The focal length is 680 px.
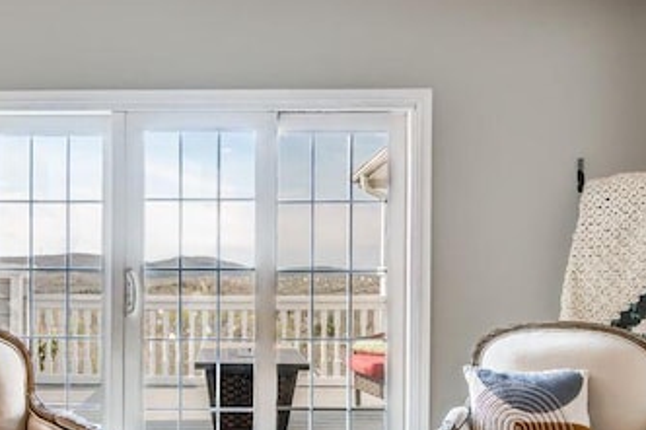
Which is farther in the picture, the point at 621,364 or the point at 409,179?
the point at 409,179

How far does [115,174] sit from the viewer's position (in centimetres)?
313

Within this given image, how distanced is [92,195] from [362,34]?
1.46 meters

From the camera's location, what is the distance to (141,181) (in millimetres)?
3157

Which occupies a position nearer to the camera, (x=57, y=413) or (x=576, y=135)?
(x=57, y=413)

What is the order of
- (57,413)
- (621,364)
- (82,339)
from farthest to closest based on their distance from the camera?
(82,339), (621,364), (57,413)

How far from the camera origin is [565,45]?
3.40 m

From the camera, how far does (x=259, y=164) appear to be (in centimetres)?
321

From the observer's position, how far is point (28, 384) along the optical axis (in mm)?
2254

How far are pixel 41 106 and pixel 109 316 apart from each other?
1028 mm

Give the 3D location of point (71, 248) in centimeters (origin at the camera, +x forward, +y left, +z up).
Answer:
(312, 120, -15)

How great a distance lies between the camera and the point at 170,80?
3166mm

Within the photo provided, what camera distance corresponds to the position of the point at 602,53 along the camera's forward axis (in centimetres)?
342

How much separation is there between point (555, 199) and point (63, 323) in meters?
2.36

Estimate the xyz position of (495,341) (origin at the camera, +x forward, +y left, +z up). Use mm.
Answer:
(2704, -643, -489)

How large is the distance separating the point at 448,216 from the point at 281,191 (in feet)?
2.54

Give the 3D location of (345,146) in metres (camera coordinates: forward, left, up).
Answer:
(3.30, -0.09, 0.31)

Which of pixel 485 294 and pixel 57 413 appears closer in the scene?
pixel 57 413

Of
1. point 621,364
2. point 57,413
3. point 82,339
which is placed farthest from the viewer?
point 82,339

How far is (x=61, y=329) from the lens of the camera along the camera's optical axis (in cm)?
309

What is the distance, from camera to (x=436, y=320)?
3.23 metres

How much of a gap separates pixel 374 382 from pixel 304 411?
0.36m

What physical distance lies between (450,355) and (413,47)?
1.42 meters
